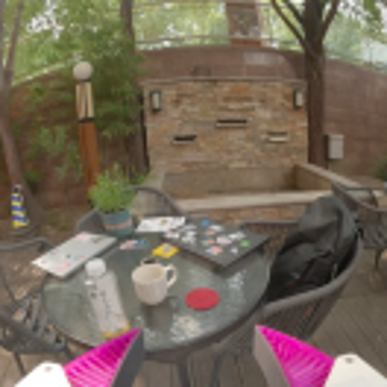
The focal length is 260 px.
The distance from the white cup at (153, 282) to the brick wall at (226, 115) is 3.5m.
The distance between the lens and the potted plant at (115, 194) is 1.1m.
The brick wall at (226, 115) sits 3.8m from the camera.
The estimated depth of the white cup at (153, 282) from the camera is 0.6m.
Ranking the spot at (133, 235) and the spot at (276, 147) by depth, the farther comes out as the spot at (276, 147).
In the real scene, the potted plant at (115, 194) and the spot at (133, 235) are separated by 0.2m, point to point.
From the lens, the spot at (160, 373) is about 1.1m away.
